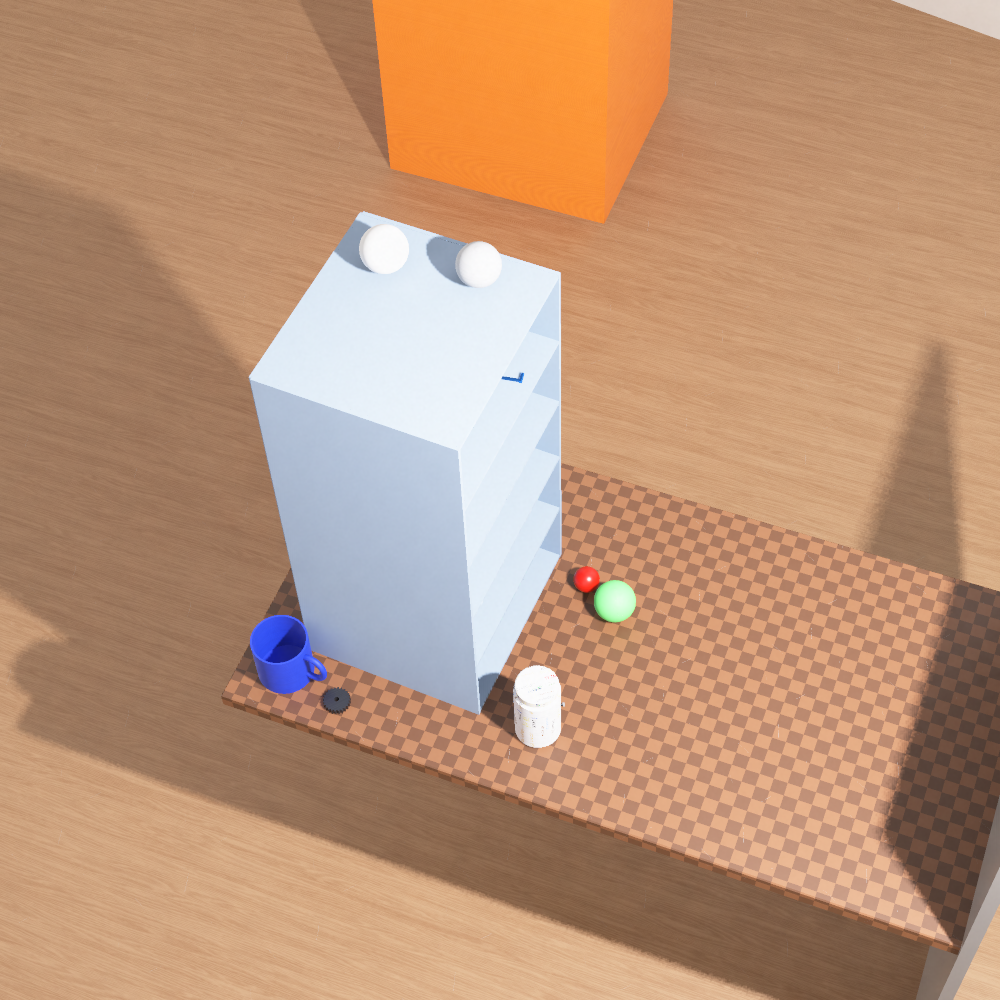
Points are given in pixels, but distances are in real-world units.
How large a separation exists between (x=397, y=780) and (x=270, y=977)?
1.496 feet

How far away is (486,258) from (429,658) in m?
0.673

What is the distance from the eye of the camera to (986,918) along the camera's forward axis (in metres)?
2.471

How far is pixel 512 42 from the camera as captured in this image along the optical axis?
4076mm

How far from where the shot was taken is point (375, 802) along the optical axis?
354.6 cm

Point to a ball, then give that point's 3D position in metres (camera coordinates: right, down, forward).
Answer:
(478,264), at (-0.028, -0.310, 2.390)

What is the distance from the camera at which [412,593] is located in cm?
262.0

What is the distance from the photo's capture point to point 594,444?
404.1 cm

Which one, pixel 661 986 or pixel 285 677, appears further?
pixel 661 986

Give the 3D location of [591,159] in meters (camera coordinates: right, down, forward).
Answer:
(0.215, -0.801, 4.272)

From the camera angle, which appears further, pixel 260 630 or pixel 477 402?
pixel 260 630

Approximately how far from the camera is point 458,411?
2316 millimetres

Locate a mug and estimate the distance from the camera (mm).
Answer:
[284, 655], 2902 mm

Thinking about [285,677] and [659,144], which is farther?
[659,144]

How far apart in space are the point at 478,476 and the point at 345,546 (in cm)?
27.6

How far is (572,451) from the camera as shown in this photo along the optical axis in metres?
4.032

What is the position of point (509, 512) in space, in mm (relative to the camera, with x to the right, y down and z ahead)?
(14, 19, 2719)

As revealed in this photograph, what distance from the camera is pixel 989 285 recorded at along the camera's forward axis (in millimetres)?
4281

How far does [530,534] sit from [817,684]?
1.666 ft
